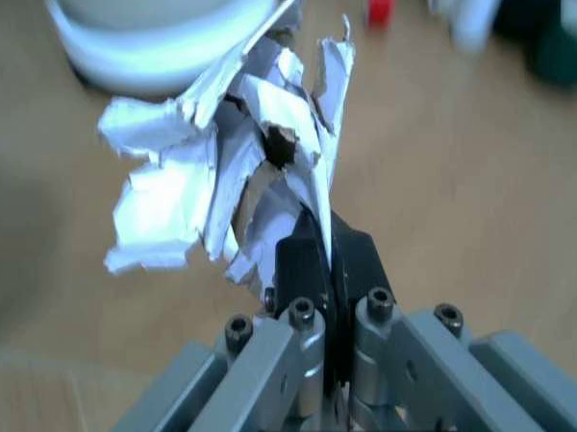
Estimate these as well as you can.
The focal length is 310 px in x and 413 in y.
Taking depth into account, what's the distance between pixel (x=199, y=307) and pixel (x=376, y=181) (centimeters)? 27.8
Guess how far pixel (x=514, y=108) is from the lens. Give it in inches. 21.1
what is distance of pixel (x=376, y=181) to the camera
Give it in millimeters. 455
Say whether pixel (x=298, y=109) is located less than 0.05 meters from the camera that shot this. Nope
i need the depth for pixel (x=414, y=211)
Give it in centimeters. 42.7
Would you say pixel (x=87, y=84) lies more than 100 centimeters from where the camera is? Nope
